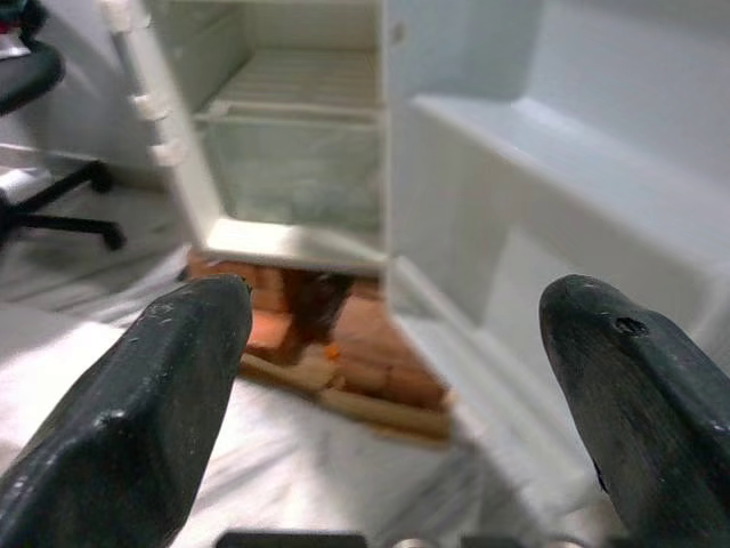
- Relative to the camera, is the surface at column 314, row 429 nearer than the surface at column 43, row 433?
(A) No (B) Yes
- (A) No
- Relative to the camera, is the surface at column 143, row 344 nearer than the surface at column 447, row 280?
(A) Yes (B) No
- (A) Yes
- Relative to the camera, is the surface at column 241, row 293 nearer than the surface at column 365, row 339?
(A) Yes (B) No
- (A) Yes
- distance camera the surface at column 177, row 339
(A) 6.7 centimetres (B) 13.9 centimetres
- (A) 6.7 centimetres
